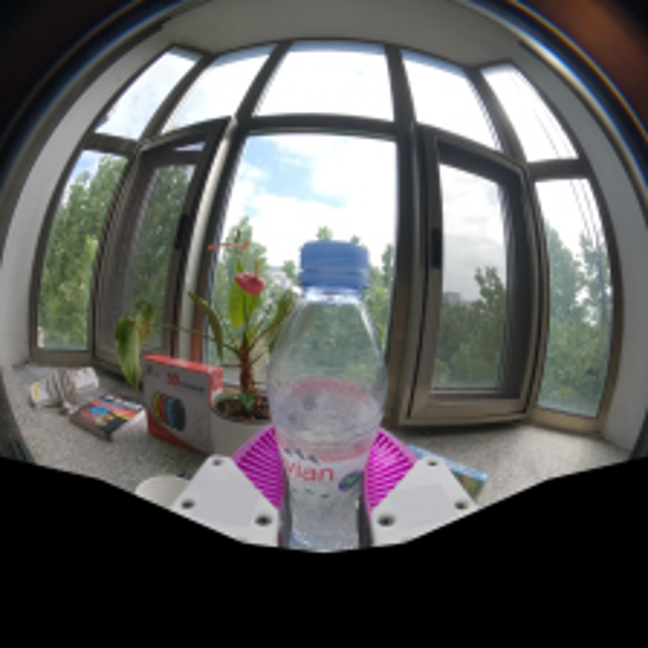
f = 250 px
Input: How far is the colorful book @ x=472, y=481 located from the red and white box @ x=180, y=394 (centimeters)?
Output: 62 cm
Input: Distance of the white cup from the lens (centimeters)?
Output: 20 cm
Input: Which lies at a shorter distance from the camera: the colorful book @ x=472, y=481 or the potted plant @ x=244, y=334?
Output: The colorful book
